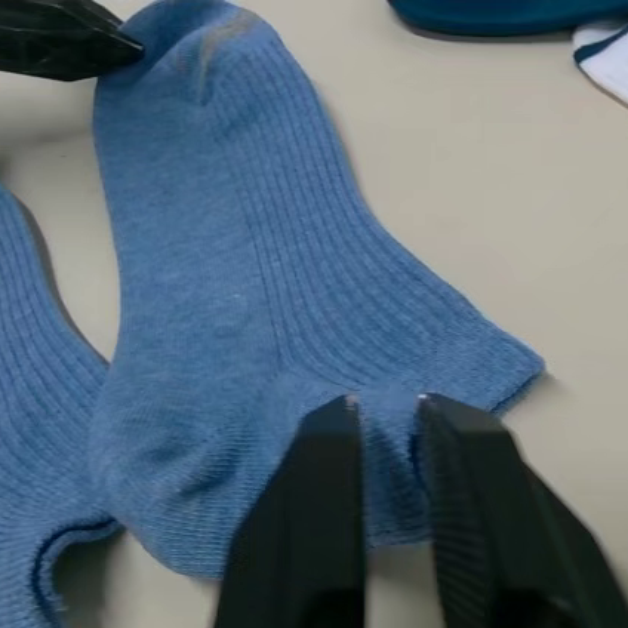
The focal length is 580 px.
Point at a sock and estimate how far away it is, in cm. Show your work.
Position in the image: (271, 302)
Endpoints: (93, 426), (365, 207)
Apparent span = √((365 - 93)² + (426 - 207)²) = 349 px
Real span ≈ 9.0 cm
Depth = focal length × real span / apparent span = 580 × 9.0 / 349 = 15.0 cm
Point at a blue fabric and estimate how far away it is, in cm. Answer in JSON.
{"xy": [485, 25], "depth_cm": 20.2}
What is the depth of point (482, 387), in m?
0.12
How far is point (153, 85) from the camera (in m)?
0.21
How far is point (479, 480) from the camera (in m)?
0.07
